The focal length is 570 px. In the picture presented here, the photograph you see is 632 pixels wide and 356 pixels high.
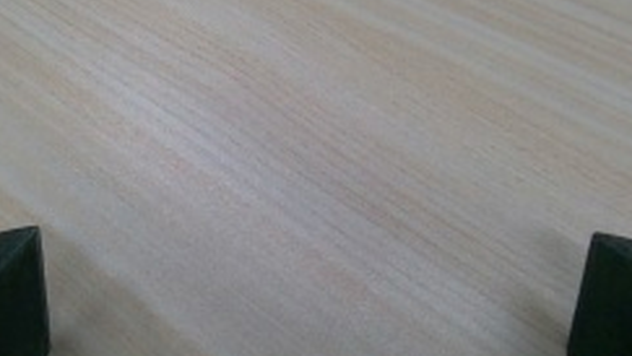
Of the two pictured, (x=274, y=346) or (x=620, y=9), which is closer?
(x=274, y=346)

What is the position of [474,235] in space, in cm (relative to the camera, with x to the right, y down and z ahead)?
(3.0, 1.1, 11.2)

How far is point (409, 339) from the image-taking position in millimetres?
100

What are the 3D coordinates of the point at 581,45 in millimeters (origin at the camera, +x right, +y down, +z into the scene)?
(61, -31, 140)

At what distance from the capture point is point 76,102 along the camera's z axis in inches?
4.69

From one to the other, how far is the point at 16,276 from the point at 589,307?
81 millimetres

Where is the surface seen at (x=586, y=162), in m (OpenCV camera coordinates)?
(0.055, -0.003, 0.123)

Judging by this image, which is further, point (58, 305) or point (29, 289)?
point (58, 305)

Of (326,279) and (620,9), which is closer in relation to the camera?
(326,279)

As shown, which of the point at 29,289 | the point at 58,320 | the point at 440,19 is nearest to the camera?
the point at 29,289

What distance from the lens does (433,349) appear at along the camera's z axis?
10.0 cm

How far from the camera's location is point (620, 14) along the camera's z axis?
147mm

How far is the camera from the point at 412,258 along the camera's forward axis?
0.355ft

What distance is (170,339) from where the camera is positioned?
95 mm

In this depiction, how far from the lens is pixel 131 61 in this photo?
0.126 meters

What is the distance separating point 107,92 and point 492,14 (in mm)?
93

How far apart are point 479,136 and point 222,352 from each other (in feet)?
0.229

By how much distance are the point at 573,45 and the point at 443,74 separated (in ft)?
0.108

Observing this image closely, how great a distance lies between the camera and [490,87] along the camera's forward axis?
13.2cm

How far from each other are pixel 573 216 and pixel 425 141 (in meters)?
0.032

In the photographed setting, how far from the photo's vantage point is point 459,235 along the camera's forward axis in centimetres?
11.2

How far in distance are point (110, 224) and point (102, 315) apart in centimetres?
1.8

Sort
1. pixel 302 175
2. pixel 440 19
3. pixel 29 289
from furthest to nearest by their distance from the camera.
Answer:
pixel 440 19 > pixel 302 175 > pixel 29 289
